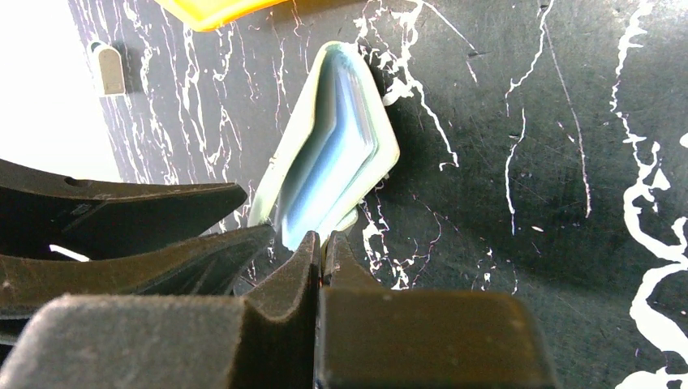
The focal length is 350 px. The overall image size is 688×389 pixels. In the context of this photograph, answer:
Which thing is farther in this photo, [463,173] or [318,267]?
[463,173]

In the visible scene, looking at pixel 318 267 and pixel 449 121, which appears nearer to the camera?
pixel 318 267

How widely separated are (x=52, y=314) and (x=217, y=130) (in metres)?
0.304

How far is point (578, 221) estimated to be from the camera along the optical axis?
0.441 feet

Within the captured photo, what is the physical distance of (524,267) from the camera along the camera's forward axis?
0.509 ft

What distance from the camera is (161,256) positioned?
142 millimetres

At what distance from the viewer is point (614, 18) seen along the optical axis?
0.110 metres

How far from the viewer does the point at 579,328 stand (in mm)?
146

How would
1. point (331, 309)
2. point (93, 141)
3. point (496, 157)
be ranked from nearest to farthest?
point (331, 309), point (496, 157), point (93, 141)

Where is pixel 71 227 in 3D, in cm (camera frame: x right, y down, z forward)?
(-11.8, 1.3, 15.1)

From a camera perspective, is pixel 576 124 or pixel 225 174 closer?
pixel 576 124

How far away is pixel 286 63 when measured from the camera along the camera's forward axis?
0.224 m

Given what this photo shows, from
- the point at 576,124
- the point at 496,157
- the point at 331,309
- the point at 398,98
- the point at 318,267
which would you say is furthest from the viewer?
the point at 398,98

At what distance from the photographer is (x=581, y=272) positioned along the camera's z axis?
13.9cm

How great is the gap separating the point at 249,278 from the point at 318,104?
0.232m

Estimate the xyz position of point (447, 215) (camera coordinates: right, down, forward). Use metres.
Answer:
(0.051, 0.009, 0.175)

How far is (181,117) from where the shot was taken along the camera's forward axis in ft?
1.188

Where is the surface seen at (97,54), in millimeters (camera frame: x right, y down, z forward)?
(-296, -172, 417)

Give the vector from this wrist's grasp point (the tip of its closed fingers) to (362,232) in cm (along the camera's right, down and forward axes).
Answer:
(1.9, 0.4, 7.3)

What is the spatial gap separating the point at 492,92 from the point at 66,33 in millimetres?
675

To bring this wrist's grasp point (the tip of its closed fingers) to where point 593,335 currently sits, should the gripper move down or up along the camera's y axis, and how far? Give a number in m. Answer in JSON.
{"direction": "down", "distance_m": 0.039}

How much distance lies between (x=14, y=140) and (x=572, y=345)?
739mm

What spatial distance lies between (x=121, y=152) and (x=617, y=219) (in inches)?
25.43

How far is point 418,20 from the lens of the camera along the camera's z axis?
0.156 meters

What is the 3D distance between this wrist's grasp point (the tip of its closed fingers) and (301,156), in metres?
0.063

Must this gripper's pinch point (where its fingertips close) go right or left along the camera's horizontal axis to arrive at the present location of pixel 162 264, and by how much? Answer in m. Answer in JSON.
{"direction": "left", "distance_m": 0.064}

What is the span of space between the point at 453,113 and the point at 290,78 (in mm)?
116
